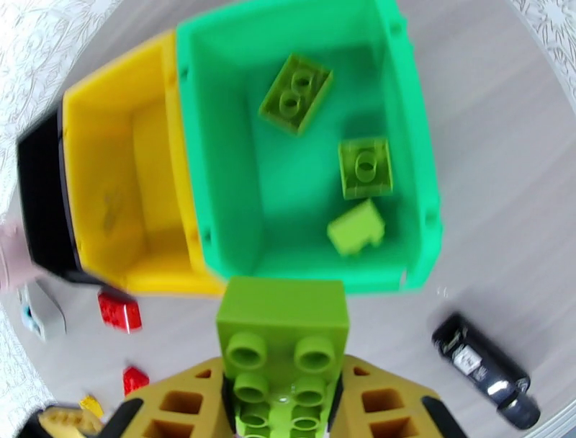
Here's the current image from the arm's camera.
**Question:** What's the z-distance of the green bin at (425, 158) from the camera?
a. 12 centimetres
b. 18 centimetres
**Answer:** a. 12 centimetres

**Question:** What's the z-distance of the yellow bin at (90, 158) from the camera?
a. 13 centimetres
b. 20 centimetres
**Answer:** b. 20 centimetres

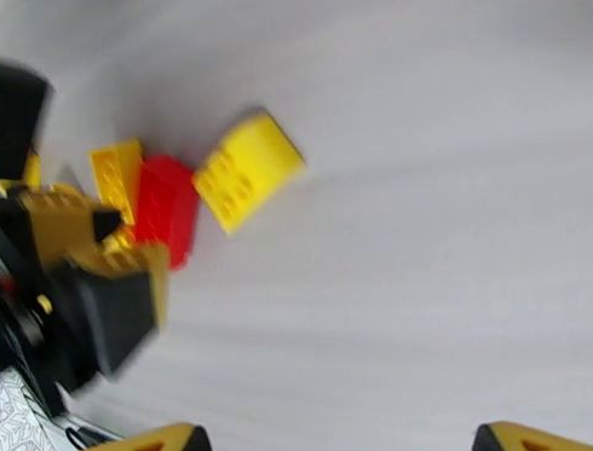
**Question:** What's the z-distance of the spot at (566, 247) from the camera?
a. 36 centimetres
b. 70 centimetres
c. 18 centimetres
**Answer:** c. 18 centimetres

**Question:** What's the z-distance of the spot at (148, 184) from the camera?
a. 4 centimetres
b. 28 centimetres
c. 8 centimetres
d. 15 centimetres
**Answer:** b. 28 centimetres

